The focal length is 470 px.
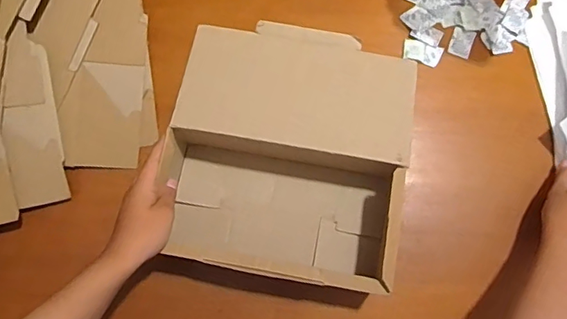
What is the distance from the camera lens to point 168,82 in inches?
24.74

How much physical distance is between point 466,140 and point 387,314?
24.0 centimetres

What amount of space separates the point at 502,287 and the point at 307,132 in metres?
0.31

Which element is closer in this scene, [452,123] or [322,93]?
[322,93]

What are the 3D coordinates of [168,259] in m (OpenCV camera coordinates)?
(-0.147, 0.127, 0.606)

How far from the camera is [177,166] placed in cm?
60.4

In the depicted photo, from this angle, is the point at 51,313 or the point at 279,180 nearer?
the point at 51,313

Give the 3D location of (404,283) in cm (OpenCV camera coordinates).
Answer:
(15.0, 15.4, 58.9)

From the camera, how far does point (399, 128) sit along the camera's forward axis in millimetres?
530

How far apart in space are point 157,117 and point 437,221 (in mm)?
384

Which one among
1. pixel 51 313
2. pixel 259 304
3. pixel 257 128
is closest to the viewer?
pixel 51 313

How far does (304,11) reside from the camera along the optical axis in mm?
668

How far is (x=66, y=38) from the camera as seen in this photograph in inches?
23.42

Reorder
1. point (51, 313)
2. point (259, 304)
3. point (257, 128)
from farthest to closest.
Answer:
point (259, 304), point (257, 128), point (51, 313)

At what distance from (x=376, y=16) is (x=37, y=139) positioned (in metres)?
0.47

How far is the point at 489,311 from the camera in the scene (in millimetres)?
570

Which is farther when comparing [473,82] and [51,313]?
[473,82]

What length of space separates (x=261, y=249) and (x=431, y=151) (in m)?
0.25

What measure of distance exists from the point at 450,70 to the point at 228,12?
0.31 m

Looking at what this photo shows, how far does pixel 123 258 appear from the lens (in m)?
0.46

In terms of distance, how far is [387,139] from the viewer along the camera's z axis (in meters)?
0.53

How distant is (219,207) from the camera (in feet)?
1.95

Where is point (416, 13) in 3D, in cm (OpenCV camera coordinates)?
(18.2, -20.0, 64.9)
